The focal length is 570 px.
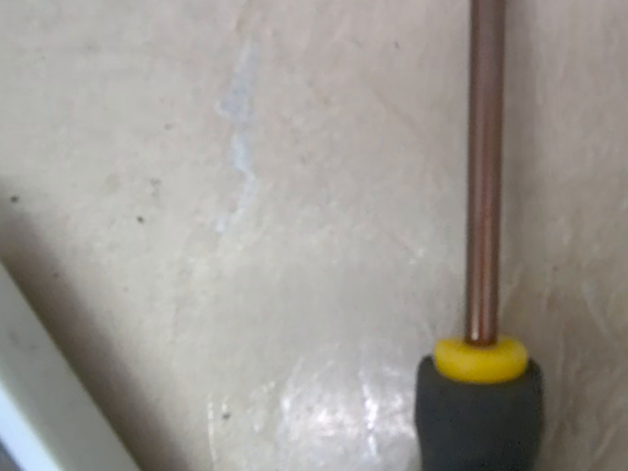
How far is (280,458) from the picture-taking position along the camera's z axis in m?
0.109

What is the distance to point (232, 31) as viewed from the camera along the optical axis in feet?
0.318

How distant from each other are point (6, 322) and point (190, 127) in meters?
0.045

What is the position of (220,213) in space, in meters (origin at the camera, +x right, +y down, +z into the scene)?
(-0.014, -0.003, 0.105)

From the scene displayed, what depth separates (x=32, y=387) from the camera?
11.2 cm

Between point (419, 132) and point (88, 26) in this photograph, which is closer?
point (419, 132)

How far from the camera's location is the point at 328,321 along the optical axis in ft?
0.327

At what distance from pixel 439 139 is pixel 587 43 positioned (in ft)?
0.082

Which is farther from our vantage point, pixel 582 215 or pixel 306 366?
pixel 306 366

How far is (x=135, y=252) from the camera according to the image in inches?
4.47

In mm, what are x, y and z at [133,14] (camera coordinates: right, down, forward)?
(-27, -33, 104)

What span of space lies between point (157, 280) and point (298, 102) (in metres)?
0.041

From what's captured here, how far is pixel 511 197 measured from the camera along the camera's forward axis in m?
0.082

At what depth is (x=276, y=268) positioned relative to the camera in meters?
0.102

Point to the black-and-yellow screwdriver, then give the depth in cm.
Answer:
(481, 446), 7.4 cm

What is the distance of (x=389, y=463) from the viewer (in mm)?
100
